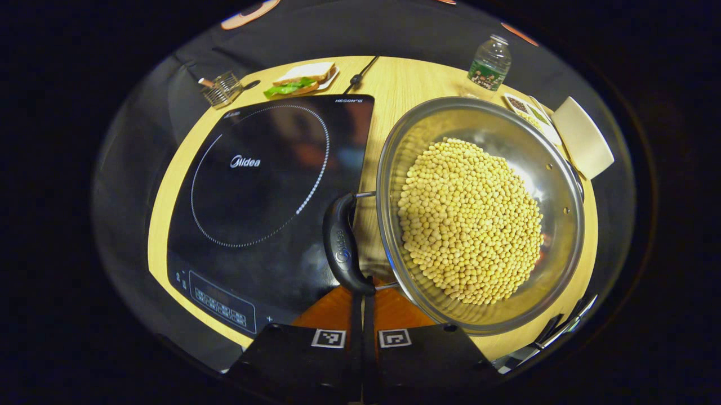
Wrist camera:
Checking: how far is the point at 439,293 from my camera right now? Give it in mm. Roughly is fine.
133 millimetres.
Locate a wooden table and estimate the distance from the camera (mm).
405,84, 243 millimetres
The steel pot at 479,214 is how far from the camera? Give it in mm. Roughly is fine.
About 160 millimetres from the camera.
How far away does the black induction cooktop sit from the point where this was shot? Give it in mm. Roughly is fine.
It's 148 millimetres away.
